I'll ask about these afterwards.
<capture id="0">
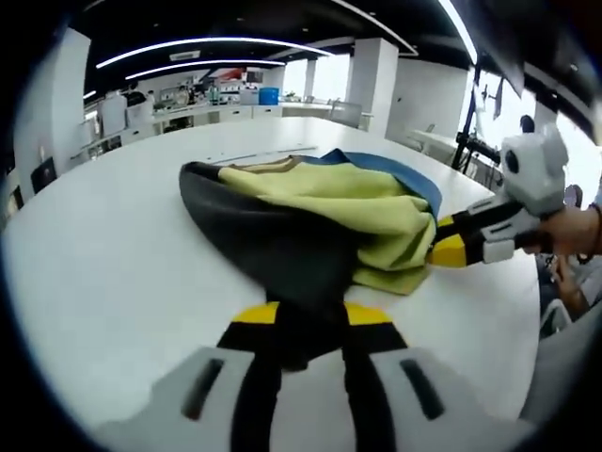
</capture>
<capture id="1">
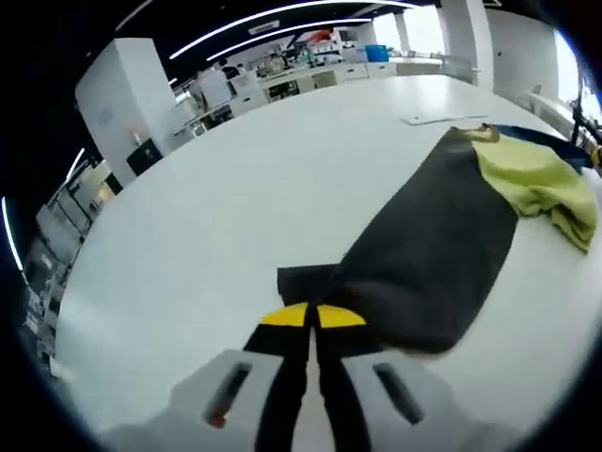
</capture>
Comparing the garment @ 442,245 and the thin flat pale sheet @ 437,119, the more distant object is the thin flat pale sheet.
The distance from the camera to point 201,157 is 0.511 metres.
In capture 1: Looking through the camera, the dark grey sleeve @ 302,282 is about 0.157 metres away.
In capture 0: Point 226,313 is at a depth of 0.122 metres.
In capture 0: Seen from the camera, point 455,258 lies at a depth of 0.142 metres.
